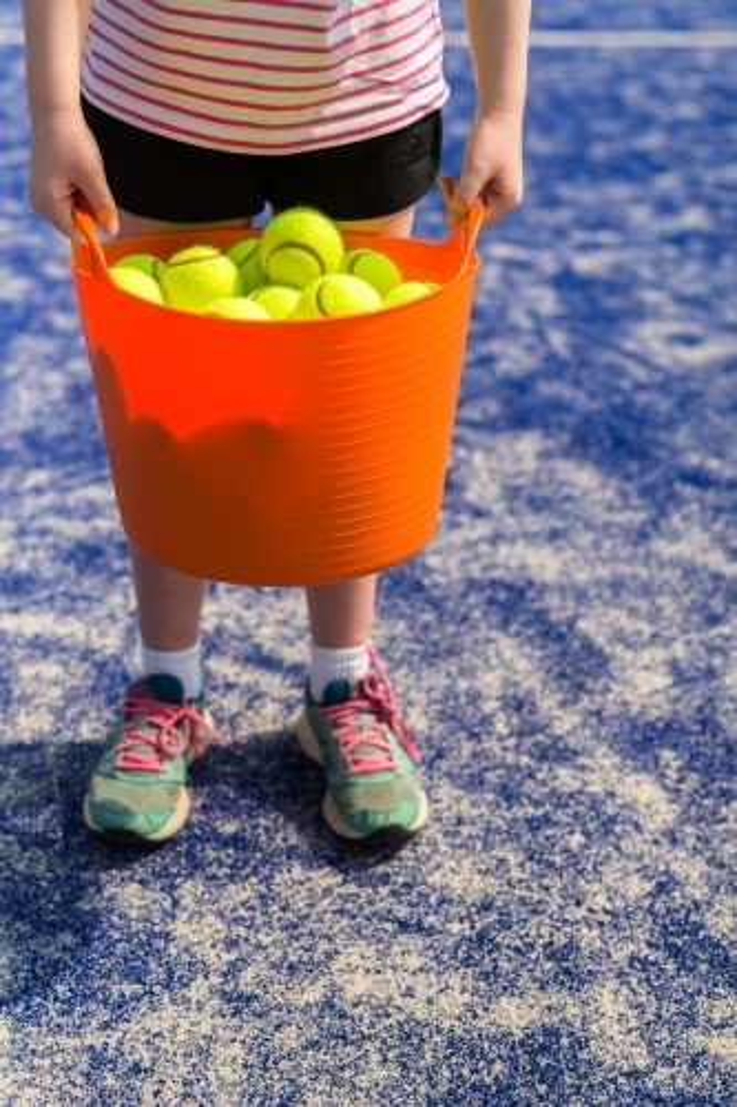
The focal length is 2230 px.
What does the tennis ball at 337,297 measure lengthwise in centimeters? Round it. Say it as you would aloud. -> Six centimetres.
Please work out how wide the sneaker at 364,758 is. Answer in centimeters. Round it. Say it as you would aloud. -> Eight centimetres.
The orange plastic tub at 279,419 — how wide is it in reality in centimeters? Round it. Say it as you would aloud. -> Twenty-seven centimetres.
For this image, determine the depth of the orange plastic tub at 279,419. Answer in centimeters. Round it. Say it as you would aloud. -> One hundred seventy-one centimetres.
